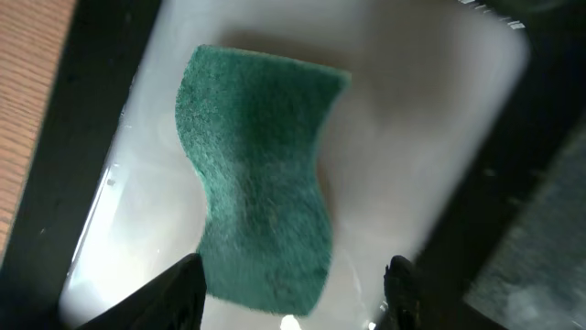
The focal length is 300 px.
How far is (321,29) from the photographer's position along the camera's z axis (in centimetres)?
14.0

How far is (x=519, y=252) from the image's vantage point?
15.5 cm

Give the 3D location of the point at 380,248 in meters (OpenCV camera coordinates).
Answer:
(0.045, 0.044, 0.158)

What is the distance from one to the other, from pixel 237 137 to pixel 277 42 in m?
0.053

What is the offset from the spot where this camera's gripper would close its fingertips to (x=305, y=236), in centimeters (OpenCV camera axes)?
(0.5, -0.2, 3.8)

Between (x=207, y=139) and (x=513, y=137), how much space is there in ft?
0.444

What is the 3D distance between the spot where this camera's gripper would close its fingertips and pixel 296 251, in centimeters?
3.8

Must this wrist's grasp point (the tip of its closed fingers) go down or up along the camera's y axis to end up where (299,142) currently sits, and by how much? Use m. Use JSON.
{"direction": "up", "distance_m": 0.043}

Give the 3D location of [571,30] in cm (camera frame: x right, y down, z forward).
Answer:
(10.9, -5.3, 11.6)

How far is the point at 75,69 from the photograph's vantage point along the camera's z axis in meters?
0.117

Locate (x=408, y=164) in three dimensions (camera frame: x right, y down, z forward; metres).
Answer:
(0.057, 0.000, 0.150)

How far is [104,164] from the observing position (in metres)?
0.156

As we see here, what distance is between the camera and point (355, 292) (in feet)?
0.536

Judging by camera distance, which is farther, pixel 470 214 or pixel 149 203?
pixel 149 203

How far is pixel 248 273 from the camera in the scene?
0.134 metres

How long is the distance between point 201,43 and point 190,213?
0.286 feet

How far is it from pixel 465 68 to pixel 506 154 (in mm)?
44

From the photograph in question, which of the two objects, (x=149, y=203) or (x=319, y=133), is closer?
(x=319, y=133)

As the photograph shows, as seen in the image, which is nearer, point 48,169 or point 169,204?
point 48,169

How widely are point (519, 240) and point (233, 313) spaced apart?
0.524 ft

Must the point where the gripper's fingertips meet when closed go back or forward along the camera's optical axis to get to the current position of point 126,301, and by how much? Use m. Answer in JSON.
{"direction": "back", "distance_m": 0.032}

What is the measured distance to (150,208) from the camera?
0.160 metres

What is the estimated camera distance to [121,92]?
0.145 metres

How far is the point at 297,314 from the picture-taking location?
0.137 m
